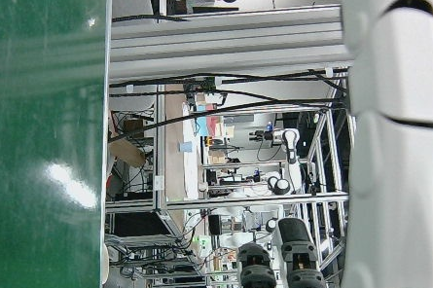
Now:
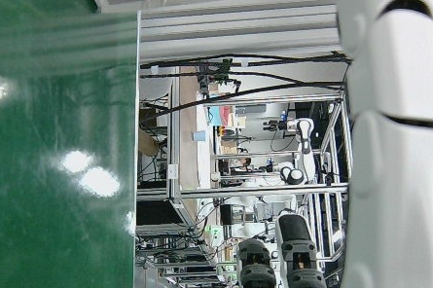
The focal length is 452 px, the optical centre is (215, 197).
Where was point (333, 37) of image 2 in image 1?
[304, 56]
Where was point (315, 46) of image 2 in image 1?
[288, 64]
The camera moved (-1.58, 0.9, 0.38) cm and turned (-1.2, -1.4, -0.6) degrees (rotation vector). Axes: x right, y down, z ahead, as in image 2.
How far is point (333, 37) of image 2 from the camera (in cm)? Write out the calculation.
Match in image 1: (304, 56)
Lens distortion: small
Without the rotation = (304, 56) rotated by (1.2, 1.4, 0.6) degrees = (318, 46)
Disparity in x = 318 - 333 = -15 px
Pixels from centre = 318 - 215 = 103 px
Depth = (focal length × move right - pixels from centre × move ahead) / disparity = (452 × (-1.58) - 103 × 0.38) / (-15) = (-714.16 - 39.14) / (-15) = -753.3 / (-15) = 50.2 cm
